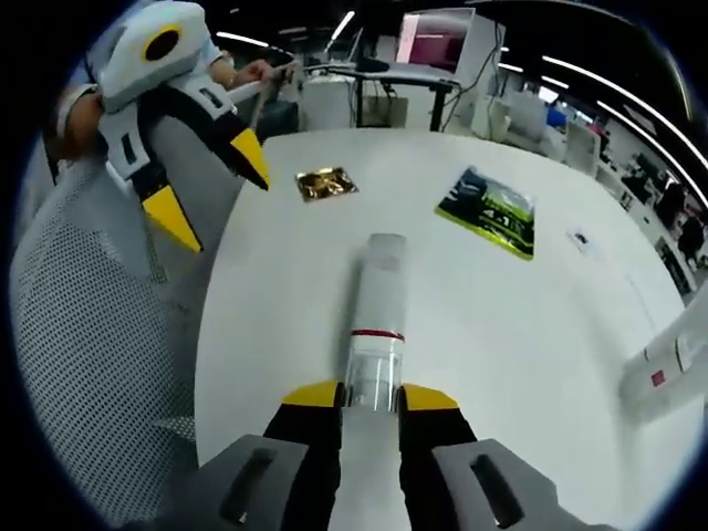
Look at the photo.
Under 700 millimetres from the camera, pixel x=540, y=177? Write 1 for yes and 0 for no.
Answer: 1
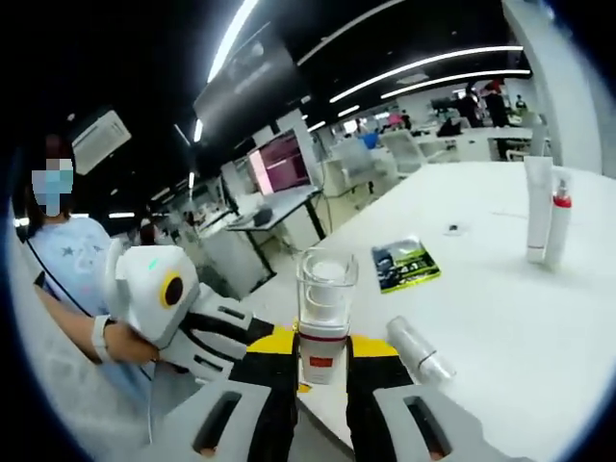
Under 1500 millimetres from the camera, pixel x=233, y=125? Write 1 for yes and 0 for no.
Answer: 1
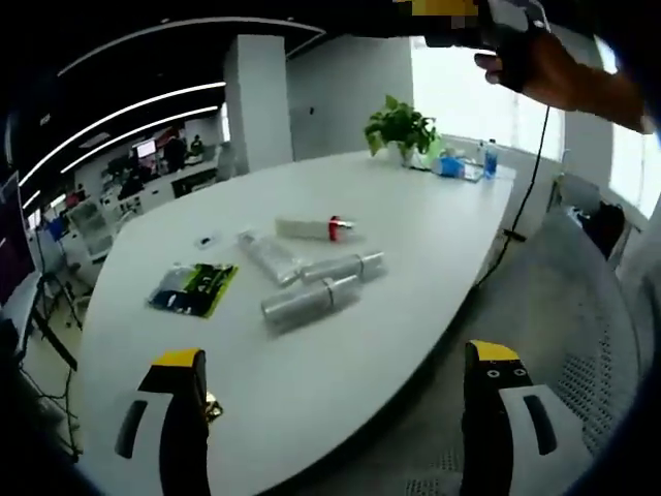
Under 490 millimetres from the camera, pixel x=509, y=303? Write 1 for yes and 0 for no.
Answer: 0
